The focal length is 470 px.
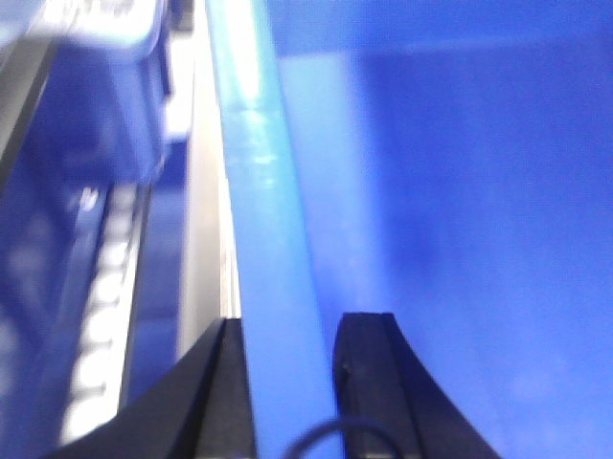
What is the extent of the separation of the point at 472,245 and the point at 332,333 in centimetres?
9.6

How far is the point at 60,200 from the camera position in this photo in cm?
41.8

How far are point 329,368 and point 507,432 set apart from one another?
19.0cm

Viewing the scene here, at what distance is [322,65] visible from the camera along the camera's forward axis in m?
0.318

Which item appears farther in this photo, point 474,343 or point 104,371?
point 104,371

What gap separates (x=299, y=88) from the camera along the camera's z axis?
0.313 m

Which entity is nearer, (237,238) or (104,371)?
(237,238)

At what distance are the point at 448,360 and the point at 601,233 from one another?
12.1 cm

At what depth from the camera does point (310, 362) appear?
0.288 feet

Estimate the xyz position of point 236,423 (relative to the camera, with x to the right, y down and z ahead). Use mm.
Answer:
(-10, 36, 80)

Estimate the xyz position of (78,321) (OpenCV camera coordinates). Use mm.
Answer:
(-185, 96, 409)

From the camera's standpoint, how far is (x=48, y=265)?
1.234ft

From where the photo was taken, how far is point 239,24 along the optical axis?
0.470 ft

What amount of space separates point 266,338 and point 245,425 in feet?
0.052

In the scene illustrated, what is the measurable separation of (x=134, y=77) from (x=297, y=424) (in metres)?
0.358

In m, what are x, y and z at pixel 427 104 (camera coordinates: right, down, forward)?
(0.084, -0.067, 0.301)

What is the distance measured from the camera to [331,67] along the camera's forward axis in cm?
31.6

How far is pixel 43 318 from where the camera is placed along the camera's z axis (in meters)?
0.366

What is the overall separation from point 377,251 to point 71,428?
27.6 cm

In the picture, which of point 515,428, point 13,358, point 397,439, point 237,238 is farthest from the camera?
point 13,358

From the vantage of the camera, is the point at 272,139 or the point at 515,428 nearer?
the point at 272,139

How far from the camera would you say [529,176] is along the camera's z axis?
0.286m

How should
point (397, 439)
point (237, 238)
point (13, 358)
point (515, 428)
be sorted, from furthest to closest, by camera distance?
point (13, 358)
point (515, 428)
point (237, 238)
point (397, 439)
